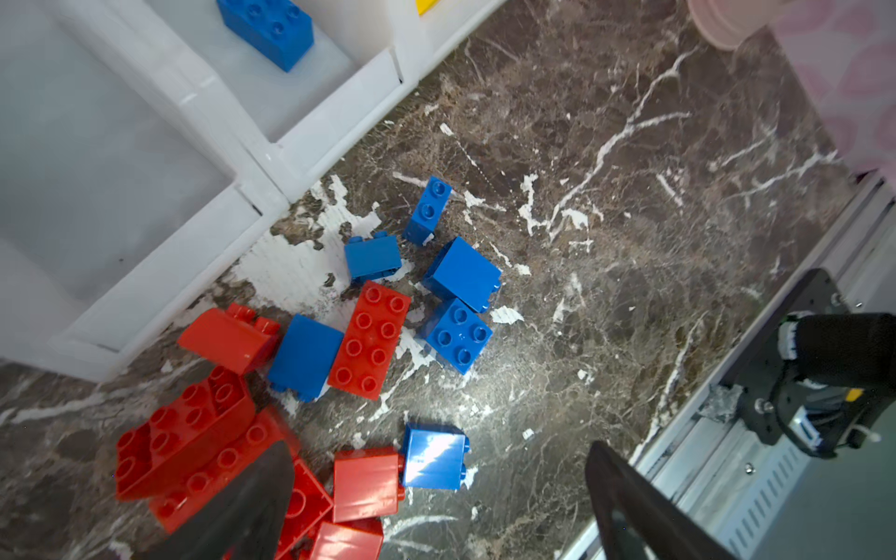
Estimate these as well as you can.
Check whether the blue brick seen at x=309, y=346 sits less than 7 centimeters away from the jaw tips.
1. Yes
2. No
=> 2. No
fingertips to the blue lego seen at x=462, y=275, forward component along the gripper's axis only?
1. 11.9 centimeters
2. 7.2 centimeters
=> 1. 11.9 centimeters
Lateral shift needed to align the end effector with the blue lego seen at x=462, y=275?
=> right 1.5 centimeters
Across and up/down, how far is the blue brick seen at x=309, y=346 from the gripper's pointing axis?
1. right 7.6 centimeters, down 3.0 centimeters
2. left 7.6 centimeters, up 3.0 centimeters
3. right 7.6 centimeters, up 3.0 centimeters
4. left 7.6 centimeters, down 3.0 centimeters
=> 4. left 7.6 centimeters, down 3.0 centimeters
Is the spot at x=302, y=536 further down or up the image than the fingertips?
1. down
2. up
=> 1. down
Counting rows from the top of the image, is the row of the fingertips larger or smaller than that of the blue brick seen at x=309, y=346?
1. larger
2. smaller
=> 1. larger
